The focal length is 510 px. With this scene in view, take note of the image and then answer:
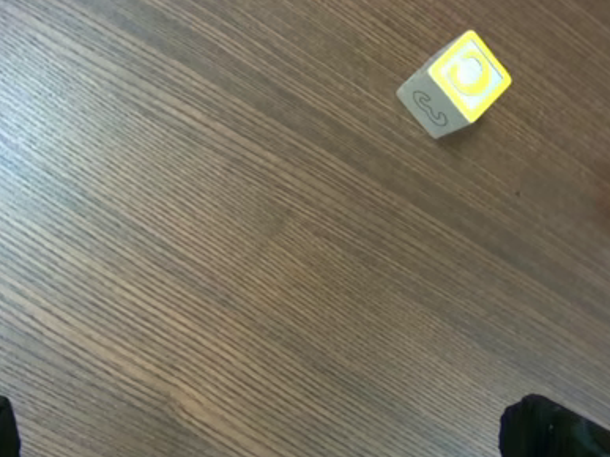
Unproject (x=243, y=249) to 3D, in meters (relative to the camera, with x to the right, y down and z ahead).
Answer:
(-0.027, 0.009, 0.222)

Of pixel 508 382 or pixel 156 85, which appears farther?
pixel 508 382

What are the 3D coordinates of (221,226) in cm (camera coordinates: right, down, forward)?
(-3.7, -0.1, 22.0)

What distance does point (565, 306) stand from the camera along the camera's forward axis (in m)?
0.265

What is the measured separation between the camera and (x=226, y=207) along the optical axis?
0.221 meters

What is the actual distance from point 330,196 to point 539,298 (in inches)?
4.69

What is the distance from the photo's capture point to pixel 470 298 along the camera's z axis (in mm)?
250

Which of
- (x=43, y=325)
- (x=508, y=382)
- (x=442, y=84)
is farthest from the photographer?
(x=508, y=382)

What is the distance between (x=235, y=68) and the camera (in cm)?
22.7

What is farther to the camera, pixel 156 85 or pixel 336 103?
pixel 336 103

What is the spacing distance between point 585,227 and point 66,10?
267 mm

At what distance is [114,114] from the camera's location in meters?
0.212

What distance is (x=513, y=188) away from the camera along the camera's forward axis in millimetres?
262

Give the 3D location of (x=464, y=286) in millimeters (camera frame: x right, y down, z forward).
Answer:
(76, 28, 250)

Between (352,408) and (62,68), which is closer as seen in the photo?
(62,68)

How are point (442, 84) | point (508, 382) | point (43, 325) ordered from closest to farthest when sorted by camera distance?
point (43, 325) < point (442, 84) < point (508, 382)

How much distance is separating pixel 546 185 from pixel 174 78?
0.189 meters

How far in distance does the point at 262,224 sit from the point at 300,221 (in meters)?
0.017

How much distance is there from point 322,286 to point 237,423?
70 millimetres

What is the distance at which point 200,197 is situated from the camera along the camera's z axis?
0.718 ft

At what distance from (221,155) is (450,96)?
100mm

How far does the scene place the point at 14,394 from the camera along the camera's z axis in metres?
0.192

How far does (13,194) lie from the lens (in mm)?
198
